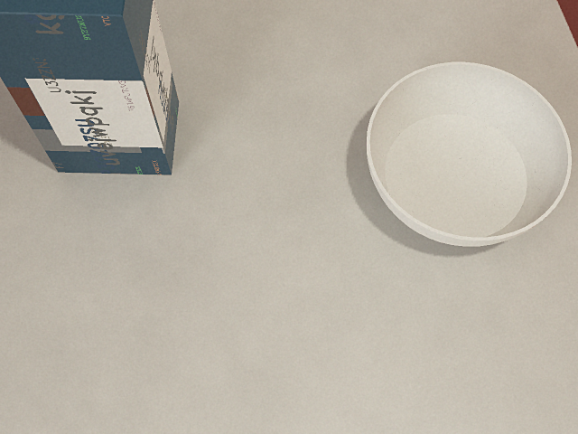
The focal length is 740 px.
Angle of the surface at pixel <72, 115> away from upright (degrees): 0
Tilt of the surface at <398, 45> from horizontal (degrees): 0
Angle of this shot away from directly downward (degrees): 24
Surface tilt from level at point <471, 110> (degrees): 59
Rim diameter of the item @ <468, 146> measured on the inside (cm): 14.4
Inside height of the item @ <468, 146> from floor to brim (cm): 4.5
